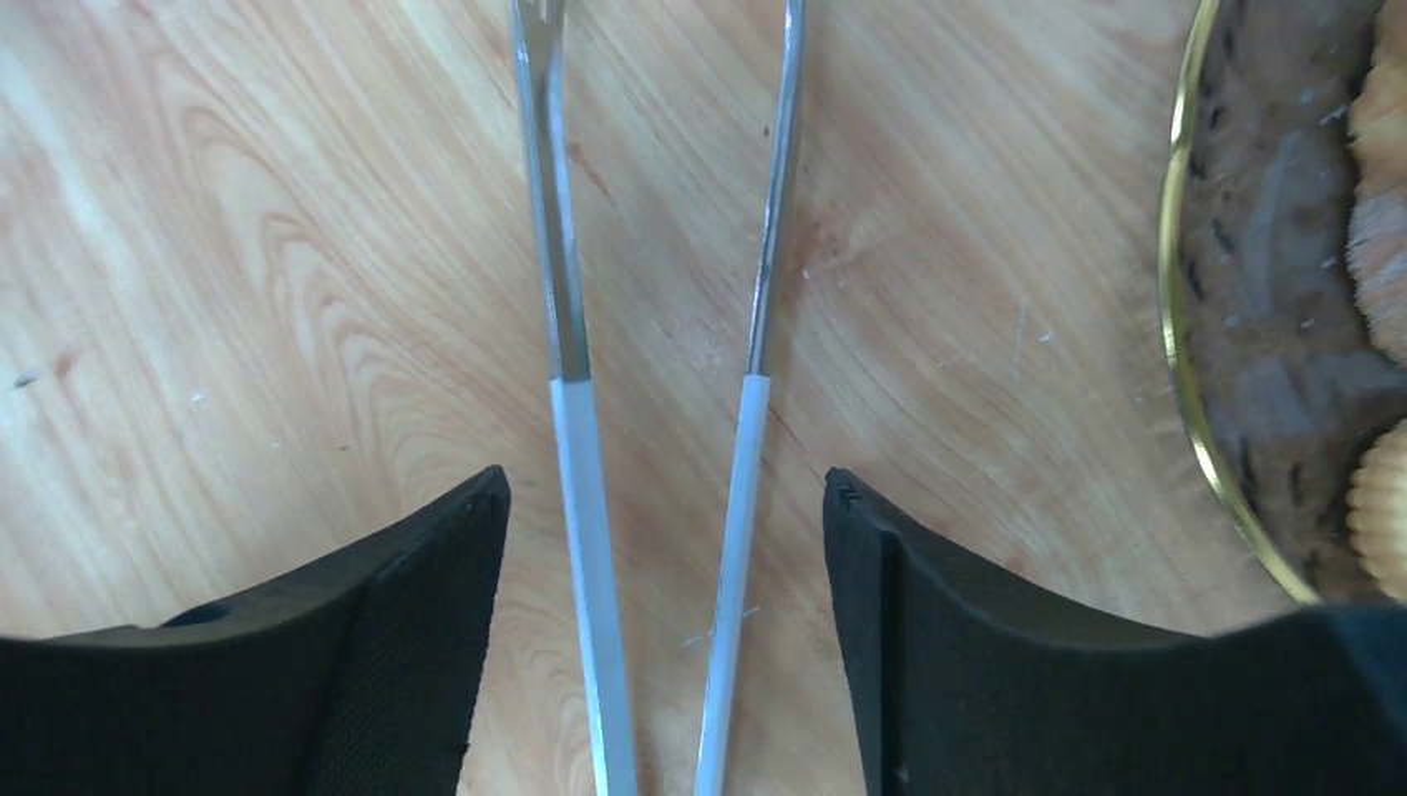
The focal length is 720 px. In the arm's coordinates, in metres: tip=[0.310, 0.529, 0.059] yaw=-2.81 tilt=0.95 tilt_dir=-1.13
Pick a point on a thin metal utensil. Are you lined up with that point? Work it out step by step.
Thin metal utensil: pixel (578, 456)
Spot straight below the gripper: (693, 479)
Error right in the picture ≈ -0.029 m
Error up in the picture ≈ 0.005 m
Picture right, in the arm's axes = (cos(yaw), sin(yaw)) = (cos(-2.81), sin(-2.81)) = (-0.946, -0.326)
Picture up, in the arm's axes = (-sin(yaw), cos(yaw)) = (0.326, -0.946)
Move = error right · picture right + error up · picture up = -0.029 · (-0.946, -0.326) + 0.005 · (0.326, -0.946) = (0.029, 0.005) m
New position = tip + move = (0.310, 0.529) + (0.029, 0.005) = (0.339, 0.534) m
Length of the move = √(0.029² + 0.005²) = 0.029 m
Lined up (within 0.02 m)? 0.029 ≥ 0.02, so no
